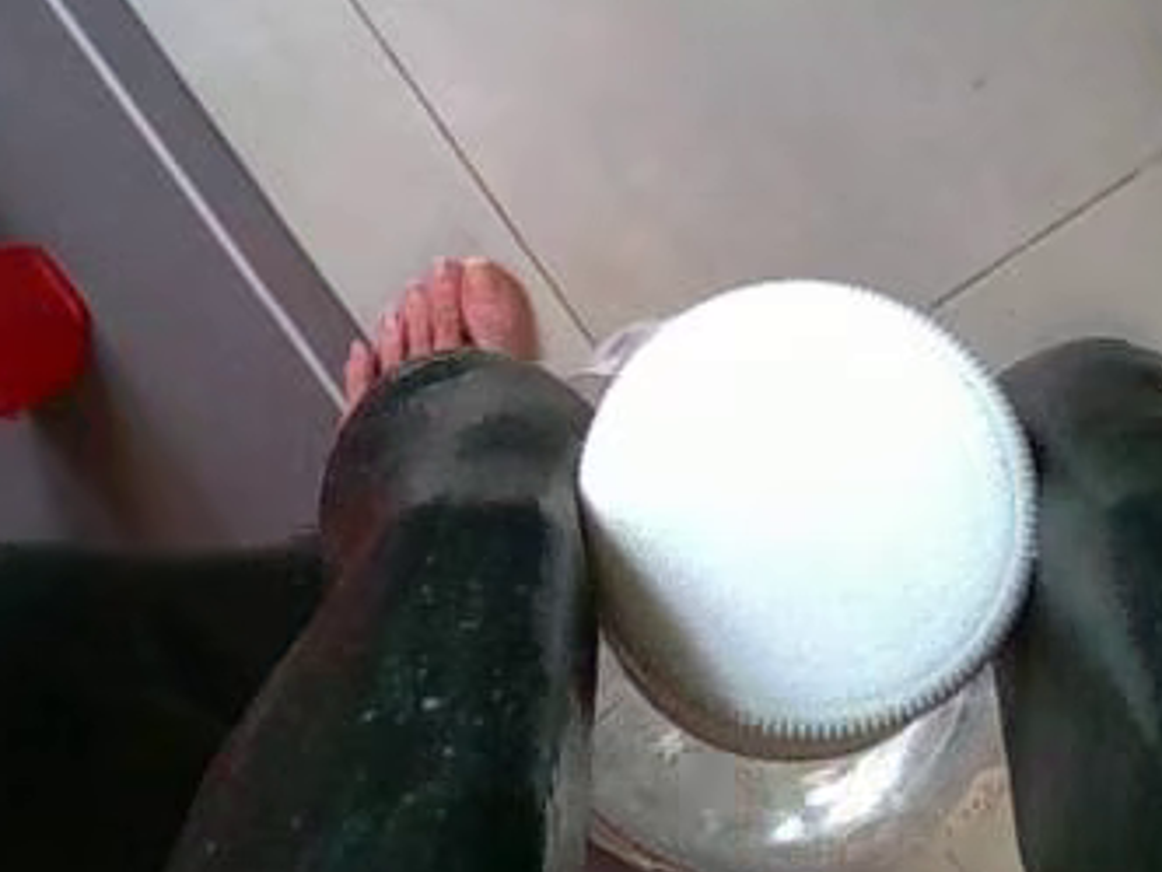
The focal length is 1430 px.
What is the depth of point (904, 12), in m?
0.617
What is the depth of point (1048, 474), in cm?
8.4
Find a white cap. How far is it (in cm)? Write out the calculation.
Position in the image: (806, 485)
Edges: (806, 281), (806, 754)
Size in pixels = 754 − 281 = 473 px
Real size ≈ 2.8 cm
Depth = focal length × real size ÷ size in pixels = 1430 × 2.8 ÷ 473 = 8.5 cm
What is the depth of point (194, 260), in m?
0.680
